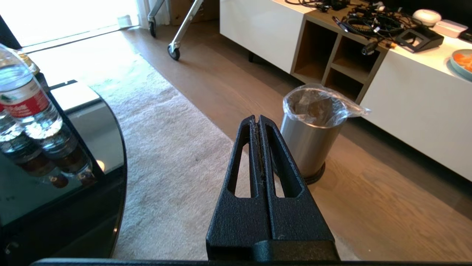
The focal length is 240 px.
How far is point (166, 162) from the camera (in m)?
0.980
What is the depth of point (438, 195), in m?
0.924
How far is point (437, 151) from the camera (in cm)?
87.1
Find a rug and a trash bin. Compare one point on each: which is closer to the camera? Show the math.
Rug: at (179, 147), depth: about 103.5 cm
Trash bin: at (318, 109), depth: about 84.6 cm
Compare the depths: 84.6 < 103.5
Closer: trash bin
